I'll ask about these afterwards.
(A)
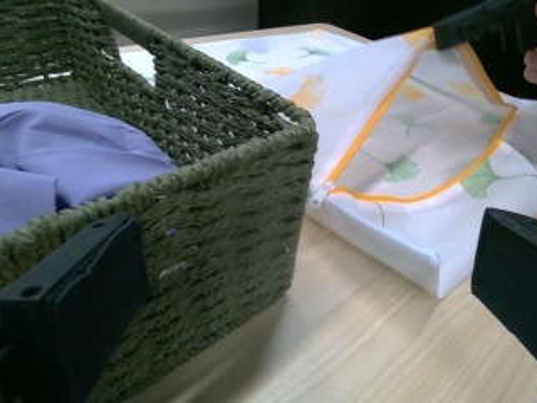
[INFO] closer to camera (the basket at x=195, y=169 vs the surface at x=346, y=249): The basket at x=195, y=169
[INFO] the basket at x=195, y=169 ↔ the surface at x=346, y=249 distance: 16.9 cm
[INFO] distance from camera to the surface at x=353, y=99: 31.1 cm
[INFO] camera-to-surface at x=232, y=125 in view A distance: 20.0 cm
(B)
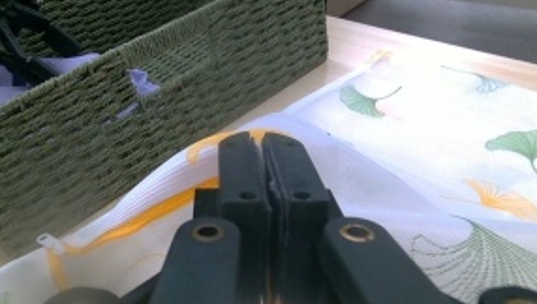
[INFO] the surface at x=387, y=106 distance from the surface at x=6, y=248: 34.6 cm
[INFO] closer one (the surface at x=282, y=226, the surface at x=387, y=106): The surface at x=282, y=226
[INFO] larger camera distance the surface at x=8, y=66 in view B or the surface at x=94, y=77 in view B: The surface at x=8, y=66 in view B
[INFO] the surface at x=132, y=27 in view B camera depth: 55.3 cm
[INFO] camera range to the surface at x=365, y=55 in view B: 46.5 cm
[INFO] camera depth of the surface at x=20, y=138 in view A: 15.8 cm
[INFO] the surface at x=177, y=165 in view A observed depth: 28.0 cm
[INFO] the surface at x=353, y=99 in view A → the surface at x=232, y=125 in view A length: 15.1 cm
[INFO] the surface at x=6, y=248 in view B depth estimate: 29.6 cm
